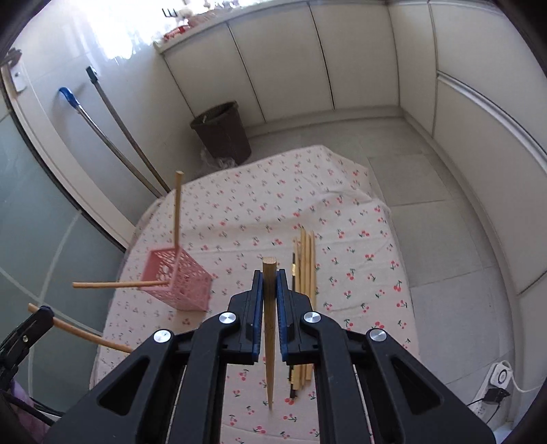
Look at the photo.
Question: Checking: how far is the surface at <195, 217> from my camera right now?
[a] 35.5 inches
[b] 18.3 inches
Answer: b

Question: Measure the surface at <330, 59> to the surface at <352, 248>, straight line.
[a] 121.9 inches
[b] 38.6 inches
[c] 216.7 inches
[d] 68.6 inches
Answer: b

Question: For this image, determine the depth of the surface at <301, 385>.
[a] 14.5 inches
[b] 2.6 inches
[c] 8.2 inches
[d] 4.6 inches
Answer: c

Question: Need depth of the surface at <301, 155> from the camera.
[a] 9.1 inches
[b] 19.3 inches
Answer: b

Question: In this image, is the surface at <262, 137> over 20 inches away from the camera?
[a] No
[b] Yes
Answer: b

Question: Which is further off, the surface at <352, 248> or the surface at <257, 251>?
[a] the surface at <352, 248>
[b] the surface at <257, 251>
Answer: b

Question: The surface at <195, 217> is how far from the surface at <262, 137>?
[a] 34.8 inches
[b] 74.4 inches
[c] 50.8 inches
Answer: a

